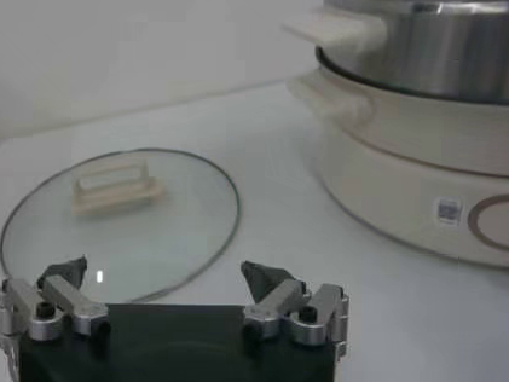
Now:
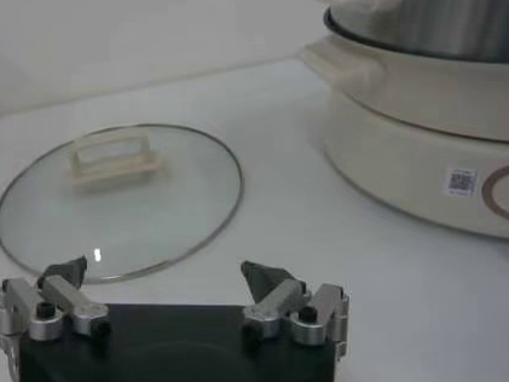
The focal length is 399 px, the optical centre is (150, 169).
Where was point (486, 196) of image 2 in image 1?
[472, 225]
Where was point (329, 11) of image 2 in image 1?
[319, 47]
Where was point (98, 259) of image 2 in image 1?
[100, 280]
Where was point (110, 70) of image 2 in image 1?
[111, 95]
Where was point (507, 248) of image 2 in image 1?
[495, 275]
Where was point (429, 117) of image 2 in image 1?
[416, 150]
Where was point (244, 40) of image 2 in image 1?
[241, 64]
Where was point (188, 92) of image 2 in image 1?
[186, 116]
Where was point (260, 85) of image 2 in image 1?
[257, 109]
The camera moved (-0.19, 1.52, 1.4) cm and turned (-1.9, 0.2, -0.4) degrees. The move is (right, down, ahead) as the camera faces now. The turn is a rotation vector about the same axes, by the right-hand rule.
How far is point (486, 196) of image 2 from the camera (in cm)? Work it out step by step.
Same point in image 1: (472, 225)
Lens distortion: small
Without the rotation = (472, 225) rotated by (1.9, -0.2, 0.4) degrees = (468, 214)
Parallax in x = 468 - 486 = -18 px
Pixels from centre = 468 - 150 = 318 px
Depth = (focal length × move right - pixels from centre × move ahead) / parallax = (399 × (-0.19) - 318 × 1.4) / (-18) = (-75.81 - 445.2) / (-18) = -521.01 / (-18) = 28.9 cm
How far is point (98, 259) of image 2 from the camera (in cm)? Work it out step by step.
Same point in image 1: (100, 280)
Lens distortion: small
Without the rotation = (100, 280) rotated by (1.9, -0.2, 0.4) degrees = (98, 266)
Parallax in y = 266 - 259 = 7 px, too small to triangulate
Estimated depth ≈ 37.0 cm
